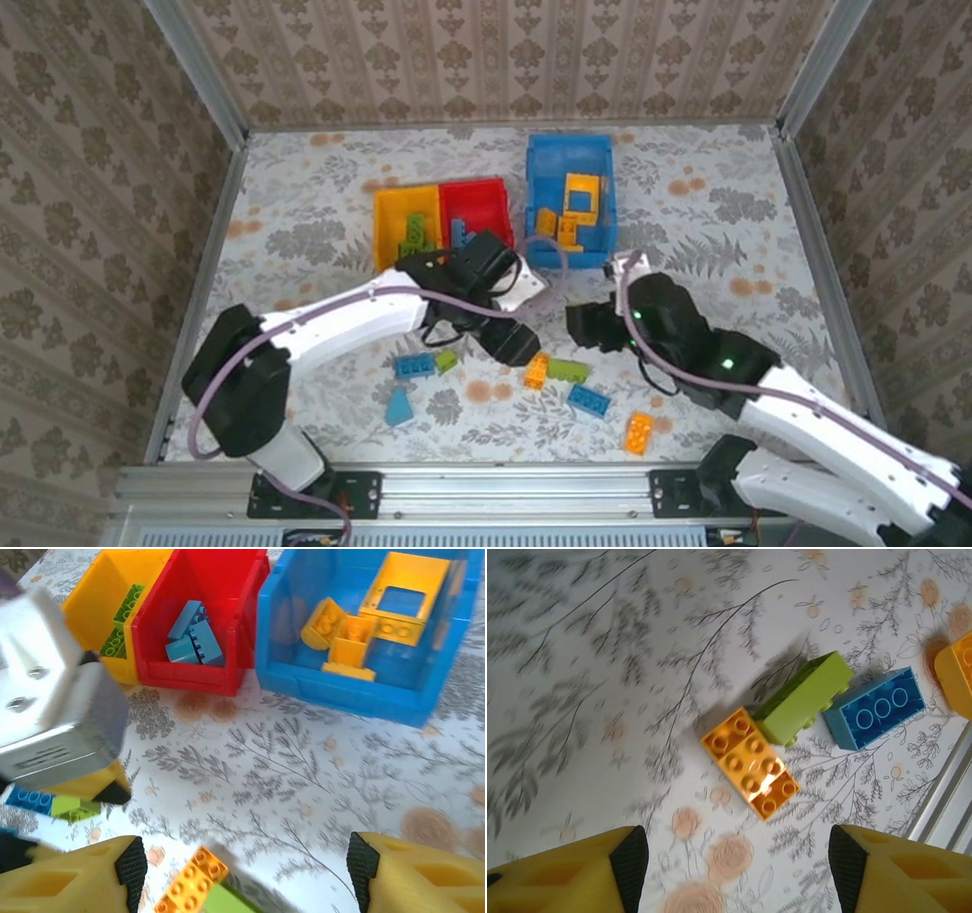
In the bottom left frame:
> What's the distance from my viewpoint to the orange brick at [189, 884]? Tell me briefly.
Maybe 245 mm.
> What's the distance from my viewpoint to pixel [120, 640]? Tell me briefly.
Maybe 403 mm.
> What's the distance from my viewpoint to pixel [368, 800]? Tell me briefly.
Maybe 262 mm.
